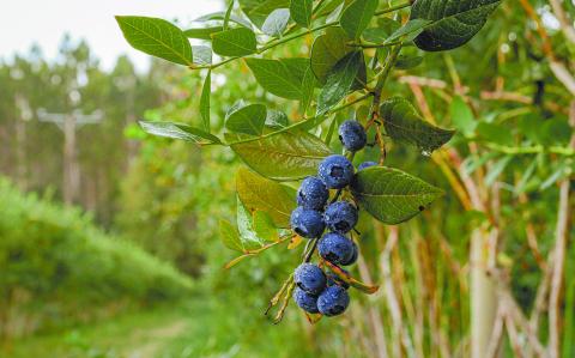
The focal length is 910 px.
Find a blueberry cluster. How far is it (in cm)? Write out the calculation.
Location: (330, 219)
Edges: (315, 313), (346, 121)
Size in pixels = √((346 - 315)² + (313 - 121)²) = 194 px
Real size ≈ 8.3 cm
Depth = focal length × real size / size in pixels = 910 × 8.3 / 194 = 38.9 cm
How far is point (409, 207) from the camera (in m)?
0.380
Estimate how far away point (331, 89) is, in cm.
39.7
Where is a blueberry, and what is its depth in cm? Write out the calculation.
Location: (336, 171)
Edges: (320, 164), (351, 179)
Size in pixels = √((351 - 320)² + (179 - 164)²) = 34 px
Real size ≈ 1.4 cm
Depth = focal length × real size / size in pixels = 910 × 1.4 / 34 = 37.5 cm
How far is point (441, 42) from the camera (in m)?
0.401
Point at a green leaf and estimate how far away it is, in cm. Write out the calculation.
Location: (283, 155)
Edges: (231, 147), (328, 155)
Size in pixels = √((328 - 231)² + (155 - 147)²) = 97 px
Real size ≈ 4.5 cm
Depth = focal length × real size / size in pixels = 910 × 4.5 / 97 = 42.2 cm
